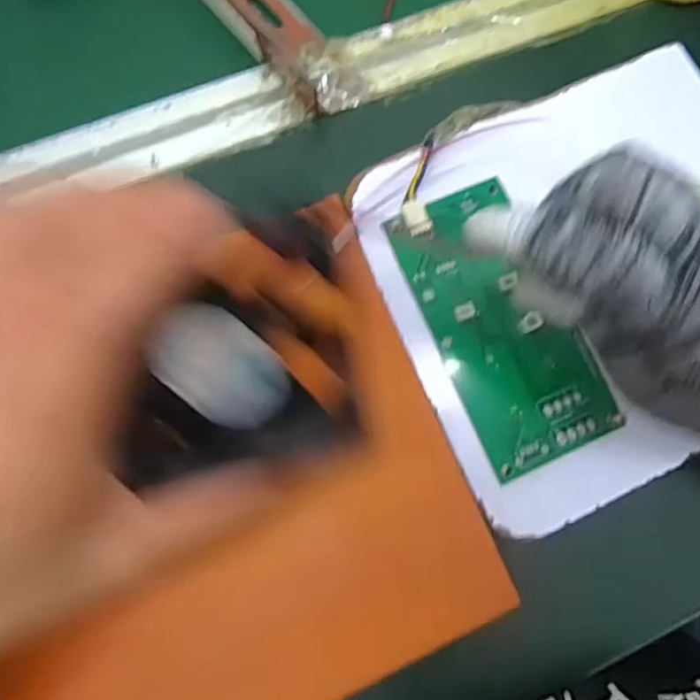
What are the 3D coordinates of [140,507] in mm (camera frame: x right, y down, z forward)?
(-56, 41, 181)

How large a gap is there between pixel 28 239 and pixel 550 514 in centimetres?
23.3

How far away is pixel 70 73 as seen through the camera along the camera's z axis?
0.42m

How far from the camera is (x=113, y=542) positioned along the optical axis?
0.18 m

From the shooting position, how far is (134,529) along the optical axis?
0.18 m

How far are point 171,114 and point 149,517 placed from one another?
9.34 inches

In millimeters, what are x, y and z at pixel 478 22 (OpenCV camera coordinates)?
(77, -196, 340)

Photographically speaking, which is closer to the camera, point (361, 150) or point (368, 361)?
point (368, 361)

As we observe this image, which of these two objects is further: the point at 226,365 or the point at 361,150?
the point at 361,150

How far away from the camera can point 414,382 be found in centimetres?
29.2

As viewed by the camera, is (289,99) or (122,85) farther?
(122,85)

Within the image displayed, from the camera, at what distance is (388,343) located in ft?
0.96

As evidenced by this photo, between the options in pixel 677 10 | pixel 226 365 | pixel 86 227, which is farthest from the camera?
pixel 677 10

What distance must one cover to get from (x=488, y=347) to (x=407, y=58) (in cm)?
17.7

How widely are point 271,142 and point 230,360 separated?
0.19 metres

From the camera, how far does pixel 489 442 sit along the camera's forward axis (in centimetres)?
28.4

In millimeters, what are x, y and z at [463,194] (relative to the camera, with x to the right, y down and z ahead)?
(58, -80, 301)

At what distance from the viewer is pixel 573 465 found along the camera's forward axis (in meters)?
0.28

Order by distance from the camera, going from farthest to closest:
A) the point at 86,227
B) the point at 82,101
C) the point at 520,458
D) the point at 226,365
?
1. the point at 82,101
2. the point at 520,458
3. the point at 226,365
4. the point at 86,227

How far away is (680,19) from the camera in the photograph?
32.9cm

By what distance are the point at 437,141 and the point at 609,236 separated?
149mm

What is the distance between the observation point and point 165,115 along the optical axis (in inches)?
13.25

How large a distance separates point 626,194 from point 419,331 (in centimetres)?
13.4
